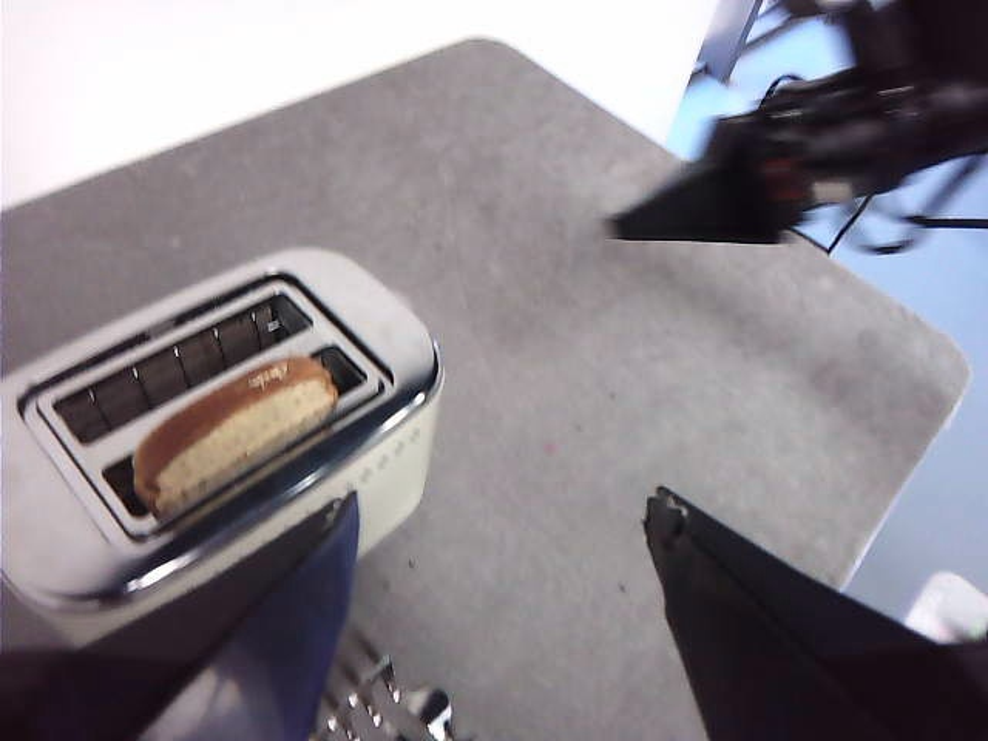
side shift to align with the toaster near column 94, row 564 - Left: 19 centimetres
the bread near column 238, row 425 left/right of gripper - Left
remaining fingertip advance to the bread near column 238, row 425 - 19 centimetres
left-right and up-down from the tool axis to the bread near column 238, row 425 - Left: 13 centimetres / down: 7 centimetres
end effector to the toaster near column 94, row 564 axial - 16 centimetres
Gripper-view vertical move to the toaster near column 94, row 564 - Down
